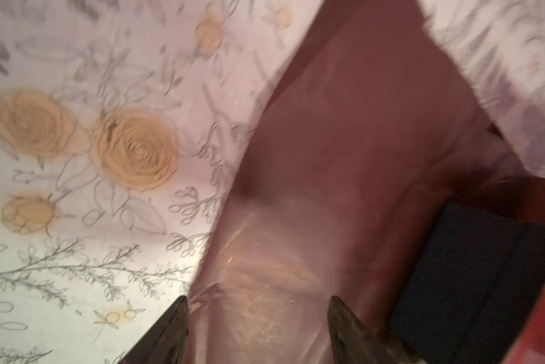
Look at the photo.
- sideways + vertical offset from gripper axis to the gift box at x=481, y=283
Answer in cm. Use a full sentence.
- To line the gripper up with the gift box at x=481, y=283 in its own frame, it should move 17.1 centimeters right and 4.0 centimeters down.
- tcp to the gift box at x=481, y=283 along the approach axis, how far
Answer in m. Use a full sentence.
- The along-axis distance from the fingertips to the gift box at x=481, y=283 works out to 0.045 meters.
